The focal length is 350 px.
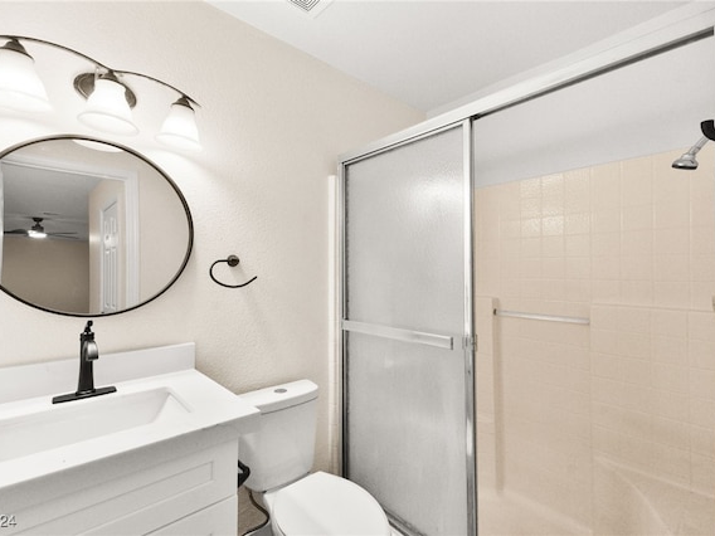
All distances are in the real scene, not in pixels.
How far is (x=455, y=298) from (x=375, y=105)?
137cm

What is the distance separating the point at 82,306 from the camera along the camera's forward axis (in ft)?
3.75

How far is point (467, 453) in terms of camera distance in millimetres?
1300

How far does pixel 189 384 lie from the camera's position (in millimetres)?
1187

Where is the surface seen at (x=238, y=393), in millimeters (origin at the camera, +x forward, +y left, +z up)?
(1487, 509, -533)

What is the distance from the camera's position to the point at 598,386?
1764 millimetres

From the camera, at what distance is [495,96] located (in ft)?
4.02

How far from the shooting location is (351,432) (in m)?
1.80

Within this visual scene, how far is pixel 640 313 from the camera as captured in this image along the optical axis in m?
1.67

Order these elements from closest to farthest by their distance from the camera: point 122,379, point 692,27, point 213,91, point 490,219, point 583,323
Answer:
point 692,27
point 122,379
point 213,91
point 583,323
point 490,219

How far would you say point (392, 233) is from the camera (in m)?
1.58

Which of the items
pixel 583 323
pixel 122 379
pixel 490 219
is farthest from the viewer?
pixel 490 219

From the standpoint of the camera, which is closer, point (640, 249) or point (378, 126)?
point (640, 249)

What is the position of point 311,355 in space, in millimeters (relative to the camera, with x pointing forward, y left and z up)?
(1753, 233, -437)

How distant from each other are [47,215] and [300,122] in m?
1.10

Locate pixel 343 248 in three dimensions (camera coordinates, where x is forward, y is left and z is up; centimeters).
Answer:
(181, 8, 10)

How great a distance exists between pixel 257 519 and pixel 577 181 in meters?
2.23

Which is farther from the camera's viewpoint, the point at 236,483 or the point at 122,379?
the point at 122,379

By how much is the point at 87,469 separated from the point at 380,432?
1.21 metres

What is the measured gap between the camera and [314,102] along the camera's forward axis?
1.80m

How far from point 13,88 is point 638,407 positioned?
2624mm

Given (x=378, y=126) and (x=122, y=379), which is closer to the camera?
(x=122, y=379)

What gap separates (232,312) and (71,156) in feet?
2.54
